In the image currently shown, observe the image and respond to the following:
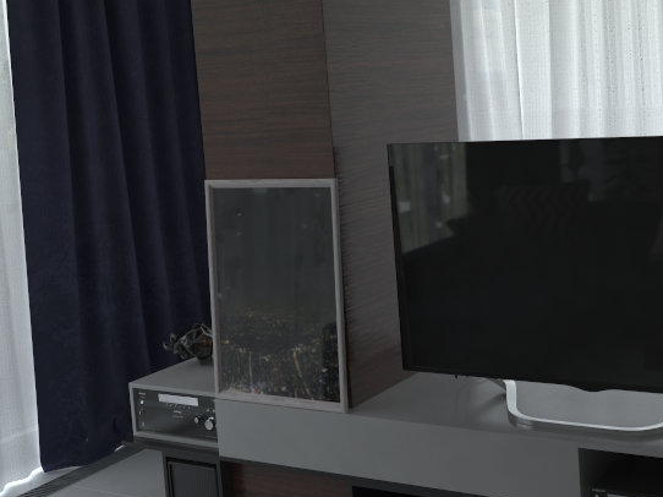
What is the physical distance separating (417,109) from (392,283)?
59 cm

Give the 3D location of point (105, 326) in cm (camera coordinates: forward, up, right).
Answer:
(475, -33, -95)

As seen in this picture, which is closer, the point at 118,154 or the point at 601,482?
the point at 601,482

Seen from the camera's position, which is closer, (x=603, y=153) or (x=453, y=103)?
(x=603, y=153)

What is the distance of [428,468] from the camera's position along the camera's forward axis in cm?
313

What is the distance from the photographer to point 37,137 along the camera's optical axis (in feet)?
14.5

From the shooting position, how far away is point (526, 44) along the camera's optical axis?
437 cm

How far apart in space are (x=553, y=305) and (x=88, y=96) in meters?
2.42

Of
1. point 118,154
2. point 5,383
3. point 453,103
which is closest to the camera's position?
point 453,103

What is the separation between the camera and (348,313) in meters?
3.28

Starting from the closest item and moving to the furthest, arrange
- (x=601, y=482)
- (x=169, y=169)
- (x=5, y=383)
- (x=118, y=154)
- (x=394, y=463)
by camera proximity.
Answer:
(x=601, y=482), (x=394, y=463), (x=5, y=383), (x=118, y=154), (x=169, y=169)

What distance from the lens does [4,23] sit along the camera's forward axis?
4260 mm

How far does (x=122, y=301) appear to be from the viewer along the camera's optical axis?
4830 mm

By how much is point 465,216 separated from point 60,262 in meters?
2.03

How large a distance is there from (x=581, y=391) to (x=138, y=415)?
60.5 inches

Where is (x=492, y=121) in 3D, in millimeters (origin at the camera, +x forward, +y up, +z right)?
(4569, 542, 689)

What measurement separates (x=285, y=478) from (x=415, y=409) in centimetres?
53

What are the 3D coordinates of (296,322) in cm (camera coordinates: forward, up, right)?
(335, -22, -10)

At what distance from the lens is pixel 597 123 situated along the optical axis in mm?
4310

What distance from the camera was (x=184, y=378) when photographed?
12.6 feet

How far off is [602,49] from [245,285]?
181 centimetres

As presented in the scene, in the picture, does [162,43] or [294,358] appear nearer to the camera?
[294,358]

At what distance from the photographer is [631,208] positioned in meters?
2.86
